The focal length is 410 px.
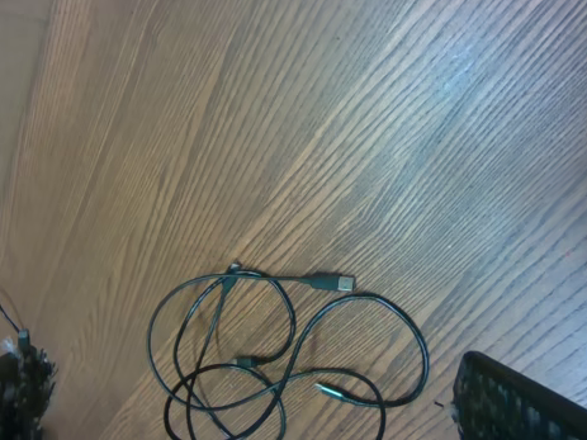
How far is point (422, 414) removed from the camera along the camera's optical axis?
1.213 ft

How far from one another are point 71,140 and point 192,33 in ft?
0.776

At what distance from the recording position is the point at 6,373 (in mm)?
73

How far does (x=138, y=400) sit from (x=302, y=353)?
29.1 centimetres

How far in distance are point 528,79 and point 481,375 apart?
26.2 cm

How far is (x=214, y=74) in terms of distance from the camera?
0.397 metres

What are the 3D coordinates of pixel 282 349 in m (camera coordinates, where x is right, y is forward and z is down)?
(-0.013, 0.426, 0.134)

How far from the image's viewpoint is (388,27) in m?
0.319

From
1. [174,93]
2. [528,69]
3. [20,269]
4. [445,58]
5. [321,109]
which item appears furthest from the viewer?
[20,269]

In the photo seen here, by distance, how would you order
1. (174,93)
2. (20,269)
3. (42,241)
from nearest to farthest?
(174,93), (42,241), (20,269)

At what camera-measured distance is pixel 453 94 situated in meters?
0.310

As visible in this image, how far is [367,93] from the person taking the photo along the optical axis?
1.104 feet

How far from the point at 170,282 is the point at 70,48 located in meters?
0.314

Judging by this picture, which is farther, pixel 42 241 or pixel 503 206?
pixel 42 241

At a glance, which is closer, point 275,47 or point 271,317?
point 275,47

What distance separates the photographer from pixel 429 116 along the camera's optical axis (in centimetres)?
31.9

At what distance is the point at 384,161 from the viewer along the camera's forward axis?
1.119ft

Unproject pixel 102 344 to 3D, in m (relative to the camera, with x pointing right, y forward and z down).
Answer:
(-0.277, 0.572, 0.180)

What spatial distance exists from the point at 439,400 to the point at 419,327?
0.066 metres

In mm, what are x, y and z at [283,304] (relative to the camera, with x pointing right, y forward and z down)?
(-11, 414, 85)

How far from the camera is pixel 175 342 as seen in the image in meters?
0.496

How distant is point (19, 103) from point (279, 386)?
1.685 ft

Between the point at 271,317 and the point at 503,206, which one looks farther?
the point at 271,317
